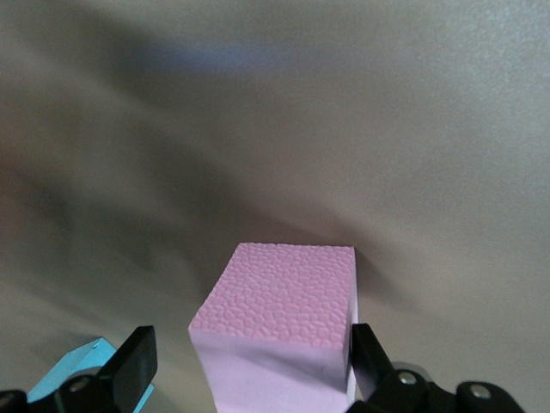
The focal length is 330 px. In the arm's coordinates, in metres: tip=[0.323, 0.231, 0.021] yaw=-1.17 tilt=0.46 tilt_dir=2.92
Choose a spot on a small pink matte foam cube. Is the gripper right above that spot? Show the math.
Small pink matte foam cube: pixel (270, 329)
Spot straight below the gripper: (255, 329)
Gap right in the image ~ 0.016 m
Gap up in the image ~ 0.033 m
Image right, in the arm's axes = (cos(yaw), sin(yaw)) = (cos(-1.17), sin(-1.17)) = (0.390, -0.921)
Image up, in the arm's axes = (-sin(yaw), cos(yaw)) = (0.921, 0.390)
Move = gap right * image right + gap up * image up = 0.016 * (0.390, -0.921) + 0.033 * (0.921, 0.390) = (0.037, -0.002) m
Goal = tip + move = (0.323, 0.231) + (0.037, -0.002) = (0.360, 0.229) m
Length of the move = sqrt(0.037**2 + (-0.002)**2) = 0.037 m
Lined up (within 0.02 m)? 0.037 >= 0.02, so no
